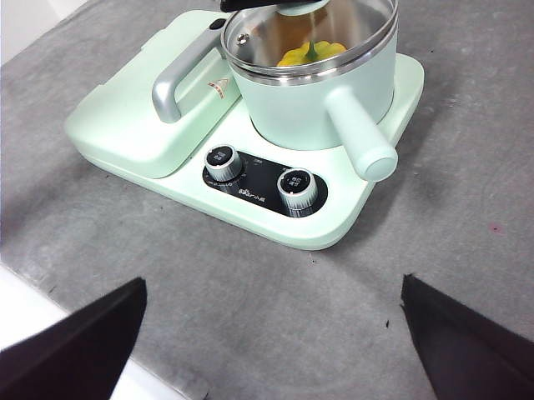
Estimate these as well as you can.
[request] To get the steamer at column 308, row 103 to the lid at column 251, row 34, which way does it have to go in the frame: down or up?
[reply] up
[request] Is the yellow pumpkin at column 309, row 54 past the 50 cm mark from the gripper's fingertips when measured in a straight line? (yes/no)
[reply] no
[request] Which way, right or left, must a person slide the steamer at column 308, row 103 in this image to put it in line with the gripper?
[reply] left
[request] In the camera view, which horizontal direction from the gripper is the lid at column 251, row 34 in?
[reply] left
